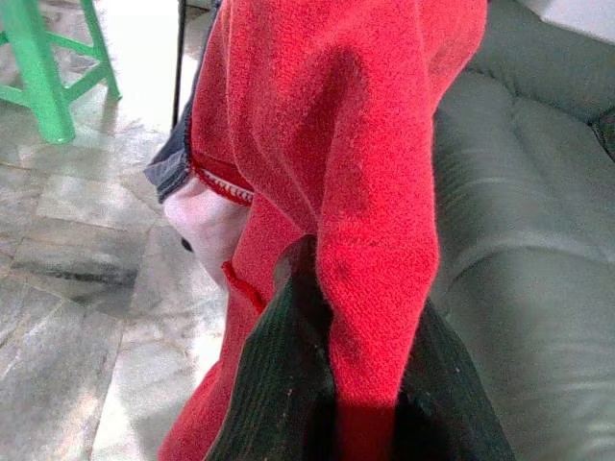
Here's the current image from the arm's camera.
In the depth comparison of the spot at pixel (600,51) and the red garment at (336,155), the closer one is the red garment at (336,155).
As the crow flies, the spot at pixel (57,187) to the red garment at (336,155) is 43.0 inches.
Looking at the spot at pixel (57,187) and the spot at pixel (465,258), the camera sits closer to the spot at pixel (465,258).
